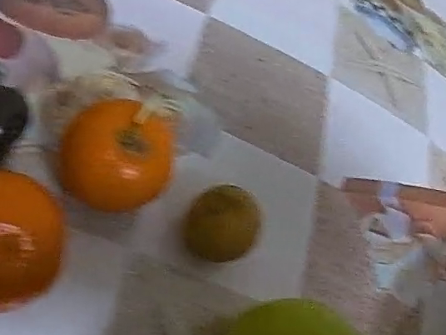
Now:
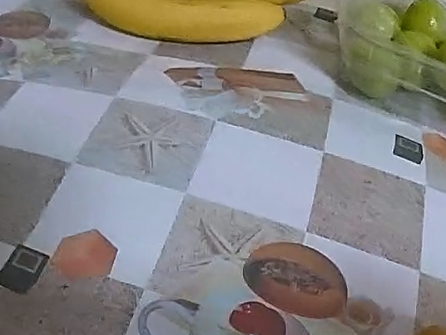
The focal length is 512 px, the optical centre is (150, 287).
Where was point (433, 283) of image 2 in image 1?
[224, 29]
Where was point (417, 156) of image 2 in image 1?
out of view
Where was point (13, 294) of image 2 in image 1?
out of view
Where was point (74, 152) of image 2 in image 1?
out of view
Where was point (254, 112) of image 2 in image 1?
out of view
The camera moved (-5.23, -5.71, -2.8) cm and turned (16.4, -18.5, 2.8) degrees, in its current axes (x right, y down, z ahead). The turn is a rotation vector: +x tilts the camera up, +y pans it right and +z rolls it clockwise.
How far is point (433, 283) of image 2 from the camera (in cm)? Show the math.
Match in image 1: (224, 29)
Lens distortion: too large to triangulate
Depth by eye ≈ 24.4 cm
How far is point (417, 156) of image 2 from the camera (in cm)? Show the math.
Match in image 1: out of view, so can't triangulate
Depth by eye ≈ 29.0 cm
